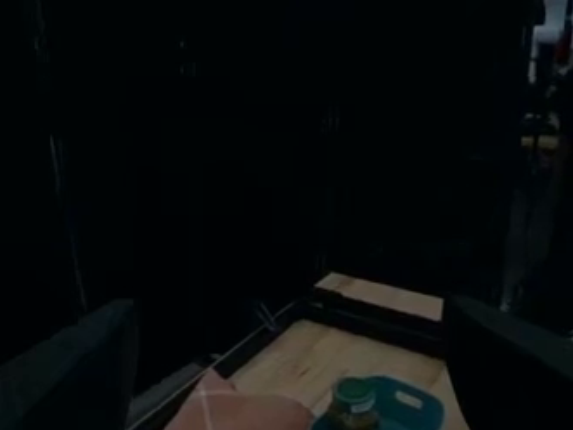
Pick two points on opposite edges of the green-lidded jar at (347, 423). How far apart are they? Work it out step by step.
Actual span ≈ 4.8 cm
Edge pixels: (330, 423), (377, 425)
Apparent span = √((377 - 330)² + (425 - 423)²) = 47 px
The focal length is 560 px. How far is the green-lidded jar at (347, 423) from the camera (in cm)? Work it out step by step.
Distance from the camera = focal length · actual span / apparent span = 560 · 4.8 / 47 = 57.2 cm
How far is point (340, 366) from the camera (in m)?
0.812
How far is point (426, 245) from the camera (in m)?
1.595
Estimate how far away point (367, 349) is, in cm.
85.4
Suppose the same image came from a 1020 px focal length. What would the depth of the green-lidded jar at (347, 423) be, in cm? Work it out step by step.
Distance from the camera = focal length · actual span / apparent span = 1020 · 4.8 / 47 = 104.2 cm
